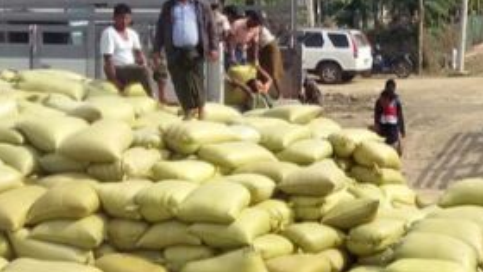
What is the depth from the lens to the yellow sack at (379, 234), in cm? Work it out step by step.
Edges: (346, 248), (405, 223)
True span across the view ≈ 38.6 cm
Span in pixels = √((405 - 346)² + (248 - 223)²) = 64 px
Focal length ≈ 1180 px
Distance = focal length × true span / span in pixels = 1180 × 38.6 / 64 = 711.7 cm
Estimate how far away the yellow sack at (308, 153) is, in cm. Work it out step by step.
Edges: (280, 158), (331, 144)
True span across the view ≈ 35.0 cm
Span in pixels = √((331 - 280)² + (158 - 144)²) = 53 px
Distance = focal length × true span / span in pixels = 1180 × 35.0 / 53 = 779.2 cm
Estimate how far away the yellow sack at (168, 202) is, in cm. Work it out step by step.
Edges: (136, 204), (197, 184)
True span across the view ≈ 36.5 cm
Span in pixels = √((197 - 136)² + (204 - 184)²) = 64 px
Distance = focal length × true span / span in pixels = 1180 × 36.5 / 64 = 673.0 cm
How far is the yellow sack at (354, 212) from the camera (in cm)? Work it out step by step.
Edges: (321, 223), (379, 199)
True span across the view ≈ 37.7 cm
Span in pixels = √((379 - 321)² + (223 - 199)²) = 63 px
Distance = focal length × true span / span in pixels = 1180 × 37.7 / 63 = 706.1 cm
